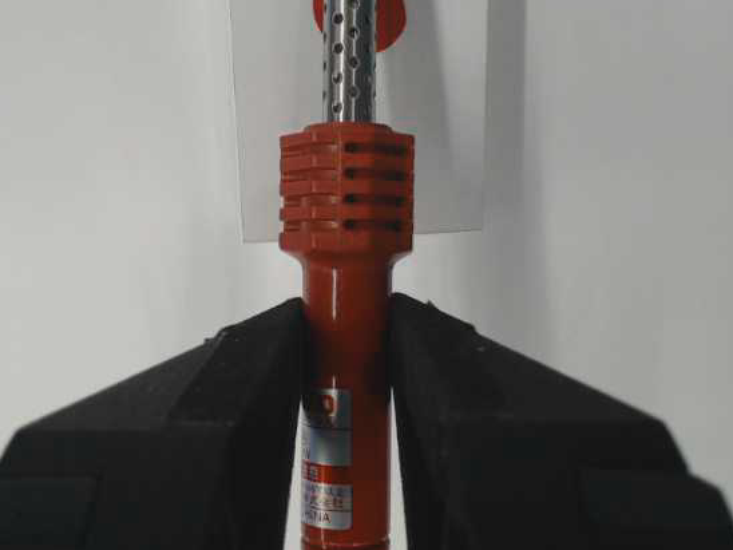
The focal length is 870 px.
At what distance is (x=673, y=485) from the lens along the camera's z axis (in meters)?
0.08

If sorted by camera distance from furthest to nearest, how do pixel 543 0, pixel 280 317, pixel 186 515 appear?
pixel 543 0 → pixel 280 317 → pixel 186 515

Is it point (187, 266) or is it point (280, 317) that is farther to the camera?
point (187, 266)

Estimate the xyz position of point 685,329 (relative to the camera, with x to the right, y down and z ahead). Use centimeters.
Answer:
(8.7, 1.5, 23.9)

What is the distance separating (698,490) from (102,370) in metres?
0.18

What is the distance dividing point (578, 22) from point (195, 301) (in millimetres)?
119

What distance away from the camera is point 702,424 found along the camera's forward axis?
24.8cm

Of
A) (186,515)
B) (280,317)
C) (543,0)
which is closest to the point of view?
(186,515)

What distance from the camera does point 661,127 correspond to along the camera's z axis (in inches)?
8.81

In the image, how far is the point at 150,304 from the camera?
22.5cm

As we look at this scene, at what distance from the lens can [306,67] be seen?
19.2 cm

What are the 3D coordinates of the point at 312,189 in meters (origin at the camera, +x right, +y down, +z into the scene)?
(-0.009, -0.015, 0.149)

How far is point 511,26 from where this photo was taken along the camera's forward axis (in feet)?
0.70

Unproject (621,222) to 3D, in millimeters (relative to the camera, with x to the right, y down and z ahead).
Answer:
(67, -14, 229)

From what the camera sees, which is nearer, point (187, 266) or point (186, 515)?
point (186, 515)

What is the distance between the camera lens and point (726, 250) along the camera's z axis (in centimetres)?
23.4

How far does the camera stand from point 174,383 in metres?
0.10

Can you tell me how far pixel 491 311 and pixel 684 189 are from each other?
59mm

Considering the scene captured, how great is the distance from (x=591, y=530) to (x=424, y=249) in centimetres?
15.7

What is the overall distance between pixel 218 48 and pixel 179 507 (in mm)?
156

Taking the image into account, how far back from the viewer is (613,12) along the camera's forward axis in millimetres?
215

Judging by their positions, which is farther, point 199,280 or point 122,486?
point 199,280

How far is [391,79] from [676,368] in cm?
11.7
